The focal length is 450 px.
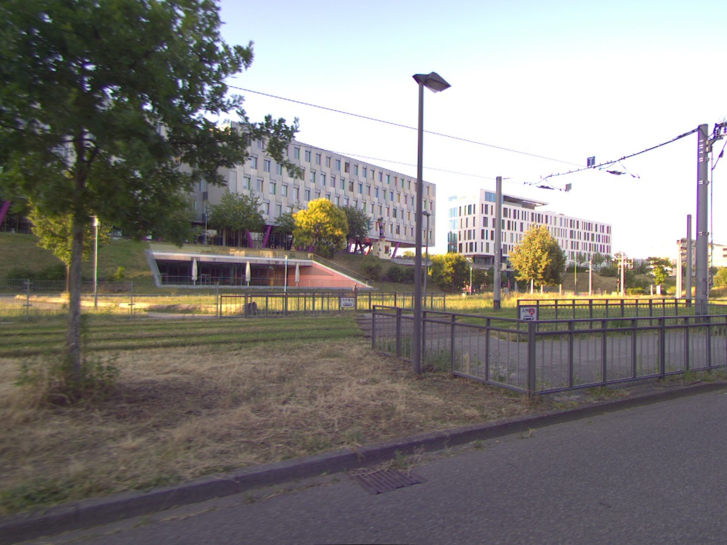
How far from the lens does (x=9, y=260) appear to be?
44707 mm

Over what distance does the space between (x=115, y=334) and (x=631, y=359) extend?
33.1 feet

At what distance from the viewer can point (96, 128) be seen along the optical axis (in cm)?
395

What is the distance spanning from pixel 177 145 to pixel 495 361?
5826mm

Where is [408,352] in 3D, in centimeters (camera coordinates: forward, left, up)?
(770, -78, -132)

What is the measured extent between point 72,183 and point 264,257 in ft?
198

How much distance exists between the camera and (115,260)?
166 feet

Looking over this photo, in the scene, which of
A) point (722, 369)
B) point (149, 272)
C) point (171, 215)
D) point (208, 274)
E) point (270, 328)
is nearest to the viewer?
point (171, 215)

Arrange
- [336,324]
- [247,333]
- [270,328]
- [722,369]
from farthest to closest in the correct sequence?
[336,324] → [270,328] → [247,333] → [722,369]

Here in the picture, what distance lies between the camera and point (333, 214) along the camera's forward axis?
70.1 metres

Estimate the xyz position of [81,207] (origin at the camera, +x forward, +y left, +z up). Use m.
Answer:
(4.82, 3.02, 0.67)

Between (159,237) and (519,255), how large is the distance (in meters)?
59.5

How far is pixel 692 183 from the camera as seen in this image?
14.1m

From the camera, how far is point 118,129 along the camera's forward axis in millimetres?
3884

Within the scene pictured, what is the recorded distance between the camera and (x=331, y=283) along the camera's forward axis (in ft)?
222

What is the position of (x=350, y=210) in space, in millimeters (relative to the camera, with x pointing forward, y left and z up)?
(79459, 2309, 10626)

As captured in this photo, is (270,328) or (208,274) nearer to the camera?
(270,328)

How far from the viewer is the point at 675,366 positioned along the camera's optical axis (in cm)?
699

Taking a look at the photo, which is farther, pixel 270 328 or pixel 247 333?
pixel 270 328

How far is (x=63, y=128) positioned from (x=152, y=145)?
84 centimetres

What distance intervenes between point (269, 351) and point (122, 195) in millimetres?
3364

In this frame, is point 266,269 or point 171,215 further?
point 266,269

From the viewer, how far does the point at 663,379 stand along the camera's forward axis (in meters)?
6.58
